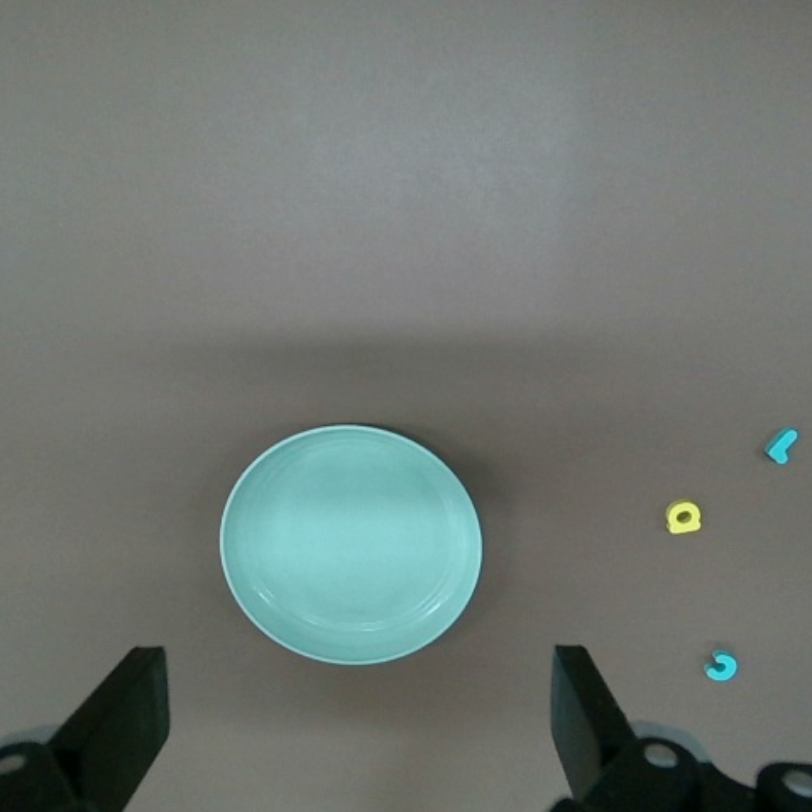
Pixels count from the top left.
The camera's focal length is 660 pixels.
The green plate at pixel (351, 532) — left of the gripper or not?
yes
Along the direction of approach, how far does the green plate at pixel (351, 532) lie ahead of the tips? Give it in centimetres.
Roughly 34.4 cm.
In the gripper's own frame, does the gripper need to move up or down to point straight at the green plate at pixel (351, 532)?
Down.
